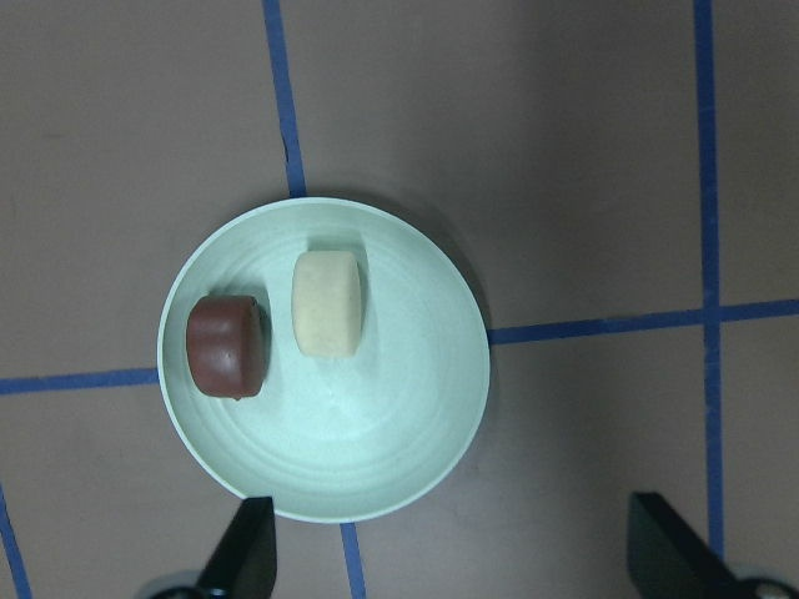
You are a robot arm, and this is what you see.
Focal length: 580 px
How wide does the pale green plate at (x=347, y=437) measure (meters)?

approximately 0.199 meters

